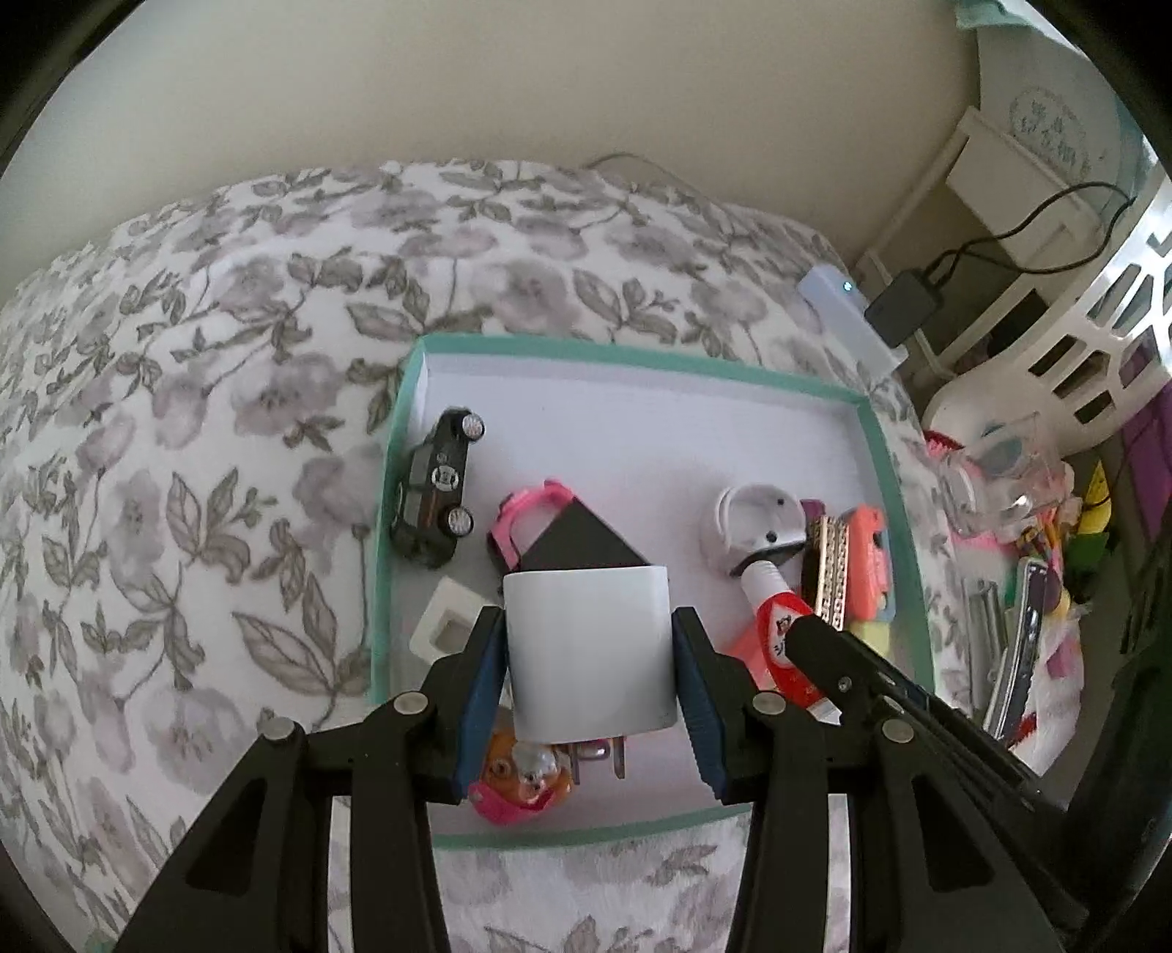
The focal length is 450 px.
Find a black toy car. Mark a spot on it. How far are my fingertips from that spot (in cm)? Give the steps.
Where the fingertips would meet: pixel (583, 621), depth ≈ 13.1 cm
Black toy car: pixel (436, 488), depth ≈ 17.6 cm
Ahead = object depth - fingertip depth = 17.6 - 13.1 = 4.5 cm
Right of the fingertips ≈ -5.9 cm
Down from the fingertips ≈ -4.1 cm
Distance = sqrt(ahead^2 + right^2 + down^2) = sqrt(4.5^2 + (-5.9)^2 + (-4.1)^2) = 8.5 cm
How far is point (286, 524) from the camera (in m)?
0.19
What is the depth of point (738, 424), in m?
0.26
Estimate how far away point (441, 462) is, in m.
0.18
